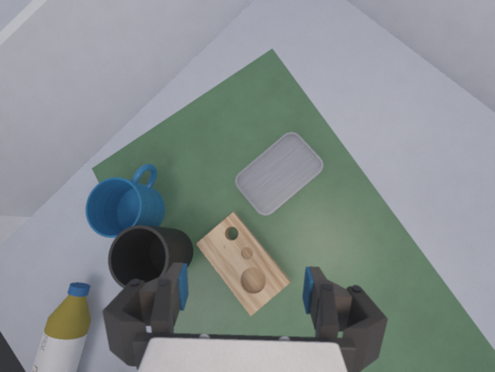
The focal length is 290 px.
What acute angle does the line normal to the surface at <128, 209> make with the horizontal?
90°
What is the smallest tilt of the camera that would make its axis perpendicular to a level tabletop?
12°
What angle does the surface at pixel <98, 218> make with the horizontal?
90°
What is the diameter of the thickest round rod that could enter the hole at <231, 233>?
0.022m
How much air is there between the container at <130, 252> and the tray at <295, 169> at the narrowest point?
0.115m
